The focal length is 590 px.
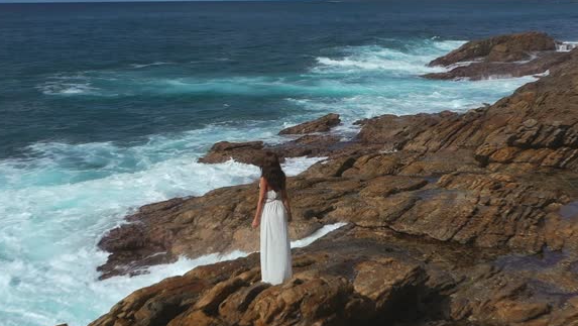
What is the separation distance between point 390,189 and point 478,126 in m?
8.33

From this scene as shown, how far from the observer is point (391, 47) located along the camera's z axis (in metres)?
72.9

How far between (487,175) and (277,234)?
8.61 metres

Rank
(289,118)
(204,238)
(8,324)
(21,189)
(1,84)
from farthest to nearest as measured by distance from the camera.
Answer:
(1,84) > (289,118) > (21,189) > (204,238) > (8,324)

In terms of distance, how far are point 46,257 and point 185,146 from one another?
12.9 metres

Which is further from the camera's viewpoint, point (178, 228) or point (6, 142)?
point (6, 142)

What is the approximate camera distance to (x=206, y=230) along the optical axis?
1778 centimetres

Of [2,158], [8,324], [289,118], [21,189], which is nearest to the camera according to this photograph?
[8,324]

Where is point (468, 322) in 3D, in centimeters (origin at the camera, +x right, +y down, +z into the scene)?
(321, 284, 1068)

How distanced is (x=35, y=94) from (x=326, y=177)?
33958mm

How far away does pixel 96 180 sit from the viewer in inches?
989

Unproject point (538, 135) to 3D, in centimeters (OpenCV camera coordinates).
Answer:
(822, -90, 1947)

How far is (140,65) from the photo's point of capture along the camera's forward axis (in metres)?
63.4

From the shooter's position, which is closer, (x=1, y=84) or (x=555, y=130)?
(x=555, y=130)

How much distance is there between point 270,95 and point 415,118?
18.2 m

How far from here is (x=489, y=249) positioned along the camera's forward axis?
1345cm

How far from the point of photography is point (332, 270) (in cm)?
1107

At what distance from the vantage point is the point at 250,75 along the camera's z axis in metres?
54.9

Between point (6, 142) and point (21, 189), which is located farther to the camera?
point (6, 142)

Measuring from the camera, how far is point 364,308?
969 cm

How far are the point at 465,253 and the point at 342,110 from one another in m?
24.4

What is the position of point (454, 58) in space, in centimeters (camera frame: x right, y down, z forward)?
(1561, -990, 5541)

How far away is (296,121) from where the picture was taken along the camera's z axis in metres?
35.1
